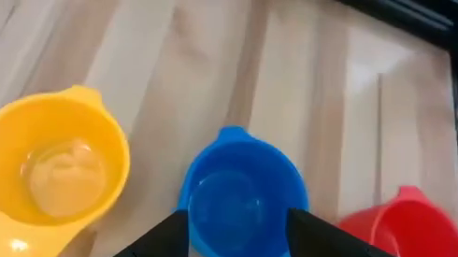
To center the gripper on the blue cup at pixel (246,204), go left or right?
Right.
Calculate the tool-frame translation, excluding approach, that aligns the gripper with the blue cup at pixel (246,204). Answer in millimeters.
17 millimeters to the right, 45 millimeters down.
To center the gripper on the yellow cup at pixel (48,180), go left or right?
Left.
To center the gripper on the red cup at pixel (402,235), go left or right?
Right.
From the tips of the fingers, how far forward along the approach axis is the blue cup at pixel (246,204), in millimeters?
Roughly 105 millimeters.
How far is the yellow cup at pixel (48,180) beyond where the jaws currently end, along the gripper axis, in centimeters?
Roughly 8.0 centimeters.
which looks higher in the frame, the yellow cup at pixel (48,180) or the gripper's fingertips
The yellow cup at pixel (48,180).
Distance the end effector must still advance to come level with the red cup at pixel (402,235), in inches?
Roughly 4.1 inches.
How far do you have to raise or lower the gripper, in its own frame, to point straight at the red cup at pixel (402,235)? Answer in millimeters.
72 millimeters down.
